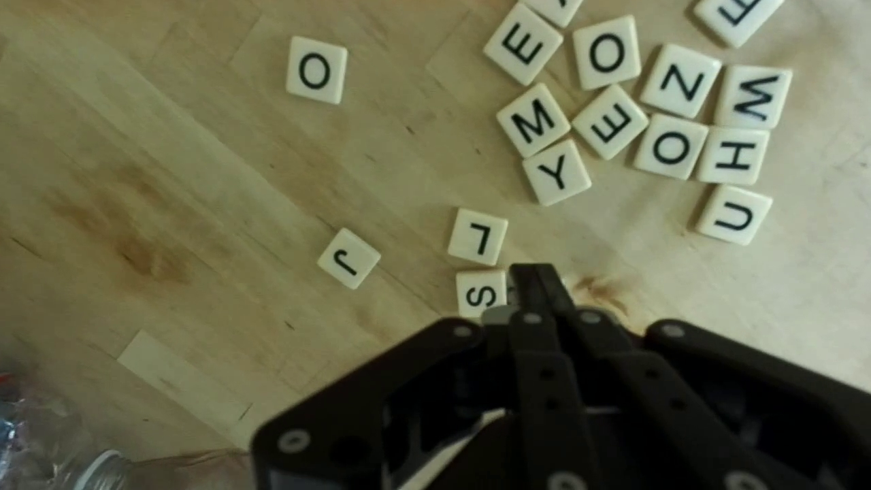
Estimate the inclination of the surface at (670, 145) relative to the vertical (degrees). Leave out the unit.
88

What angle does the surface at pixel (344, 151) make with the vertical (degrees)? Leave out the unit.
90

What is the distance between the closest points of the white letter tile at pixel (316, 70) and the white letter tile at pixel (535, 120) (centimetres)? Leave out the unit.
5.3

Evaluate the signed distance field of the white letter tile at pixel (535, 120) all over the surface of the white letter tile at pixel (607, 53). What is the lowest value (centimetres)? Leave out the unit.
0.9

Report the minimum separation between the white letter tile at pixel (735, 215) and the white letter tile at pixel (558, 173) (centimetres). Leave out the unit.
4.0

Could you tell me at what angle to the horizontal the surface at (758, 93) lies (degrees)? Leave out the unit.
1

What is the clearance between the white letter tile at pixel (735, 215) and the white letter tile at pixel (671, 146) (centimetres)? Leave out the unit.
1.1

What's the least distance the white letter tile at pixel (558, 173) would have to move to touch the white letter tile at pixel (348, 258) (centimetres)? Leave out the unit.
6.3

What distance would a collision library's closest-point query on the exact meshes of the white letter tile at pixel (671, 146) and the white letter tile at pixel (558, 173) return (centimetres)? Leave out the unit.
1.6

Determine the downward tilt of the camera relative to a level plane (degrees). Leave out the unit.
68

